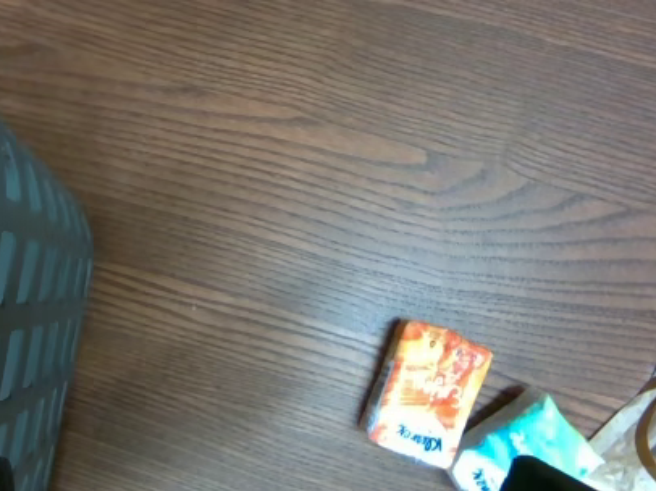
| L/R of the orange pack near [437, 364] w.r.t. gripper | right |
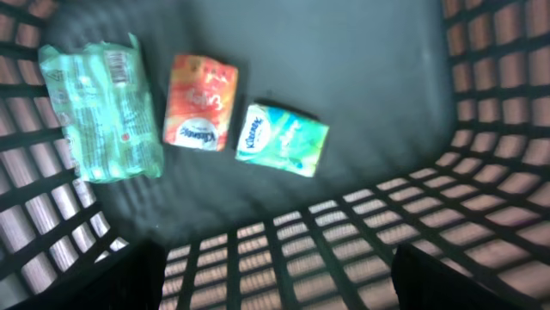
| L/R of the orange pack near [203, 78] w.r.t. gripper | left |
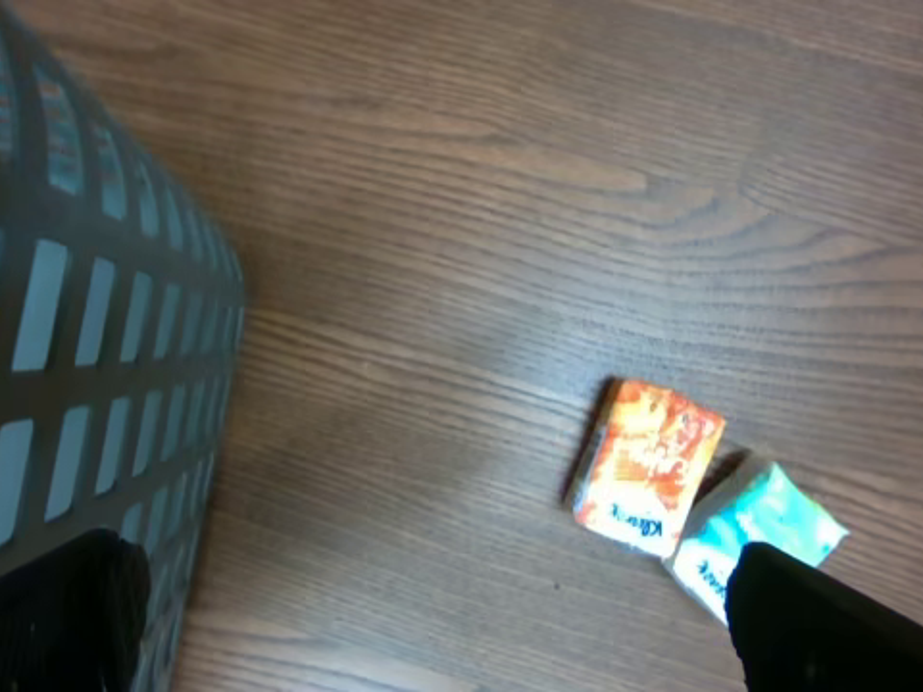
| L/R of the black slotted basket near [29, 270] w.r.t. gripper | left |
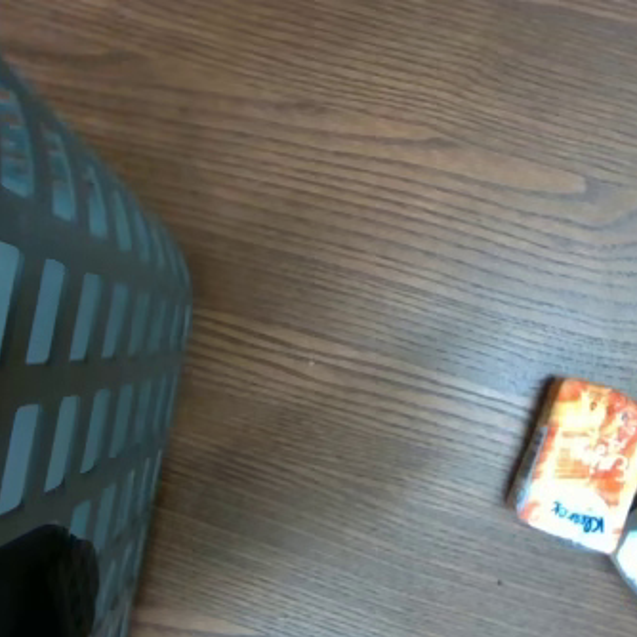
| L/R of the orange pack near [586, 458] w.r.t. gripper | right |
